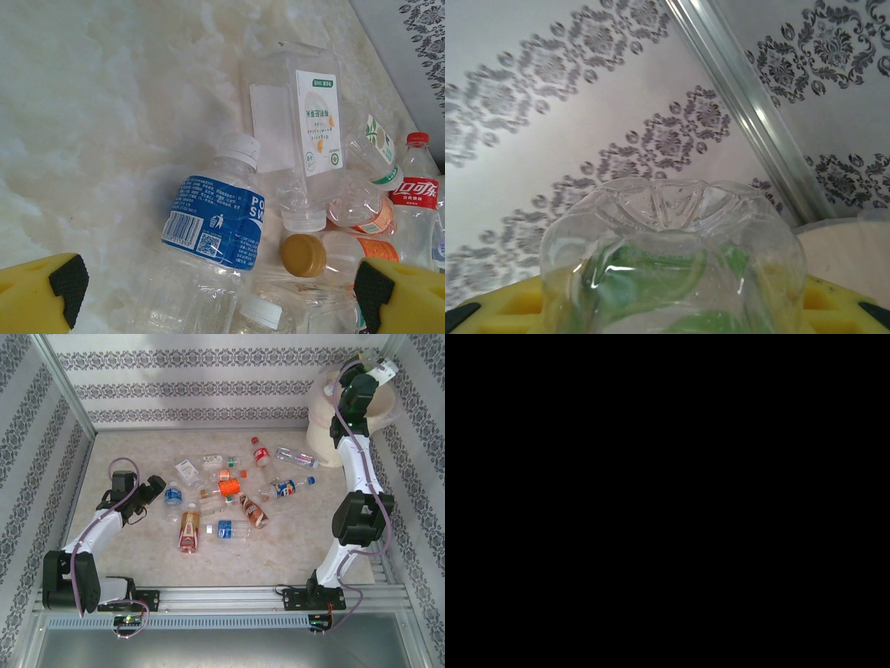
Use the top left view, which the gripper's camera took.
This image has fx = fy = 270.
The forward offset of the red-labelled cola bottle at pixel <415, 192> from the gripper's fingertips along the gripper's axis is 29 centimetres.
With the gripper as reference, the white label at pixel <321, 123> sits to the right.
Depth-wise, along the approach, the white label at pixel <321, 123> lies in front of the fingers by 16 centimetres.
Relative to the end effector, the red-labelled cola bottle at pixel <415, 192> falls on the right.
